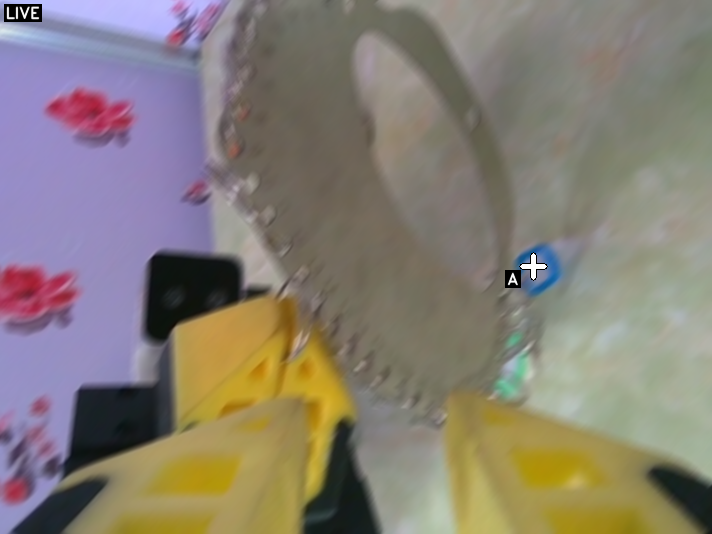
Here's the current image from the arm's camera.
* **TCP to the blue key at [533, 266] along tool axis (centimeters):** 19.9
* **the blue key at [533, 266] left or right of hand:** right
